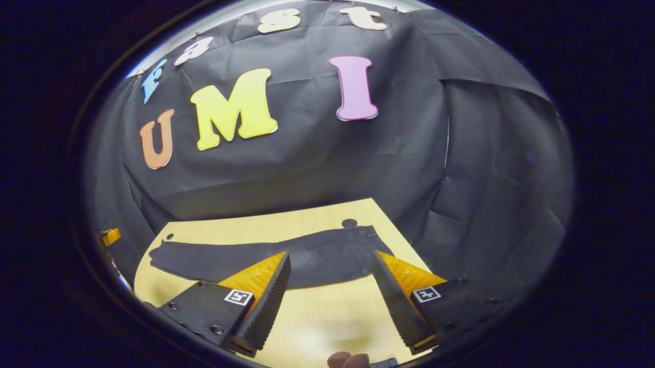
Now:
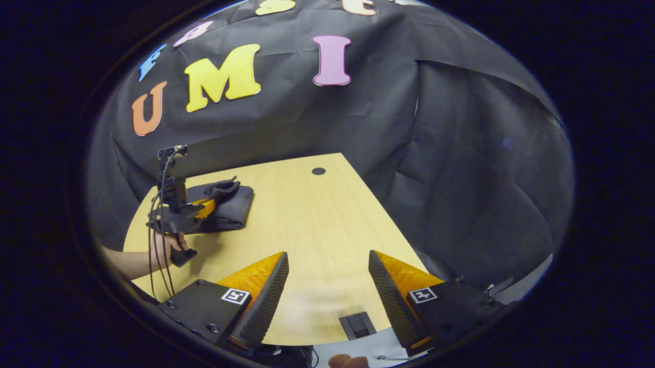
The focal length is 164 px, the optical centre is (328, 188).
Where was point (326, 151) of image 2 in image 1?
[355, 197]
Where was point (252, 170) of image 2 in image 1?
[276, 217]
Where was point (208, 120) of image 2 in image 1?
[222, 161]
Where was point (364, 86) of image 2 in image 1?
[392, 118]
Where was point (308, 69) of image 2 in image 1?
[330, 100]
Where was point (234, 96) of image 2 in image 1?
[248, 135]
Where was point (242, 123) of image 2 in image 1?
[260, 168]
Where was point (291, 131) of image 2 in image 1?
[316, 175]
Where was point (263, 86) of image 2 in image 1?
[280, 123]
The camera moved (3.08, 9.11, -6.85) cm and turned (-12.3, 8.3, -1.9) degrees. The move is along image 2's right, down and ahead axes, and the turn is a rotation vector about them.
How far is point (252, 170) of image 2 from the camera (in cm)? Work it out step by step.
Match in image 1: (276, 217)
Lens distortion: too large to triangulate
Depth by eye ≈ 65.5 cm
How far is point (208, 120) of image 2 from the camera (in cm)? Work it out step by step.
Match in image 1: (222, 161)
Lens distortion: too large to triangulate
Depth by eye ≈ 49.0 cm
